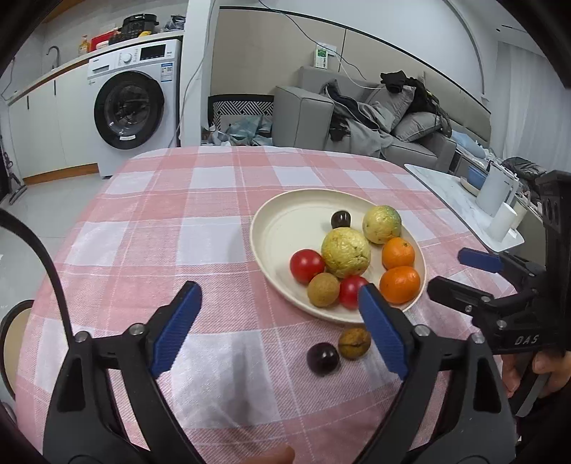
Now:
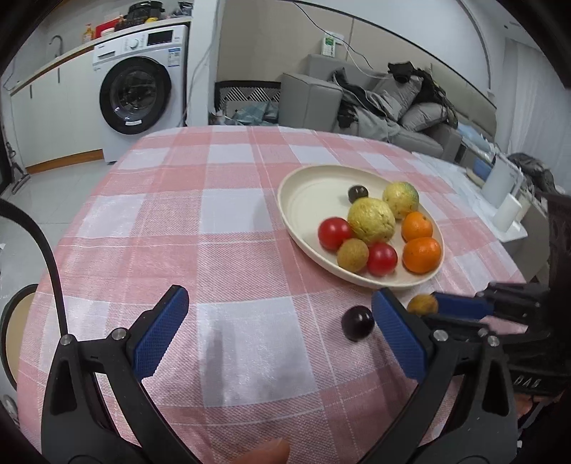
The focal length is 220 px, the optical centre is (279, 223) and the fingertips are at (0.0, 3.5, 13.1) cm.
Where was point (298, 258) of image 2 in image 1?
[269, 291]
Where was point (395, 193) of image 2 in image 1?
[375, 219]
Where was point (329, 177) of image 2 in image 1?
[310, 203]
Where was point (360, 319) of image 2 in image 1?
[324, 357]
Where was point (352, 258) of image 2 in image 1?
[320, 294]
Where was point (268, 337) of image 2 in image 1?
[234, 369]
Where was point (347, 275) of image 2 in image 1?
[313, 312]
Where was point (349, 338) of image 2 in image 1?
[314, 372]
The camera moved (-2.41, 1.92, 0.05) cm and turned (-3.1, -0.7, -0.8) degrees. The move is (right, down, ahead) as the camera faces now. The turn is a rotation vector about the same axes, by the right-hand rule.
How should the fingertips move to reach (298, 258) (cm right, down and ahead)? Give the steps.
Match in image 1: (269, 291)
Lens distortion: small
Without the rotation = (269, 291) rotated by (3.1, 0.7, 0.8) degrees = (271, 278)
Disparity in x = 271 - 298 = -27 px
Pixels from centre = 271 - 279 = -8 px
Depth = (focal length × move right - pixels from centre × move ahead) / disparity = (220 × (-2.41) - (-8) × 0.05) / (-27) = (-530.2 - (-0.4)) / (-27) = -529.8 / (-27) = 19.6 cm
Right of the camera = (x - centre x) × depth / focal length = (298 - 279) × 19.6 / 220 = 1.7 cm
Down from the camera = (y - centre y) × depth / focal length = (258 - 223) × 19.6 / 220 = 3.1 cm
From the fingertips = (right, down, depth) - fingertips = (1.7, 3.1, 19.6) - (0.0, 3.5, 13.1) = (1.7, -0.4, 6.5) cm
Between the fingers? no
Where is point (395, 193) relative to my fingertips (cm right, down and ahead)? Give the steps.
Match in image 1: (375, 219)
Lens distortion: too large to triangulate
Depth by eye ≈ 23.1 cm
Right of the camera ≈ 13.7 cm
Down from the camera ≈ -3.4 cm
From the fingertips = (right, down, depth) - fingertips = (13.7, -3.4, 23.1) - (0.0, 3.5, 13.1) = (13.7, -6.9, 10.0) cm
Between the fingers? no
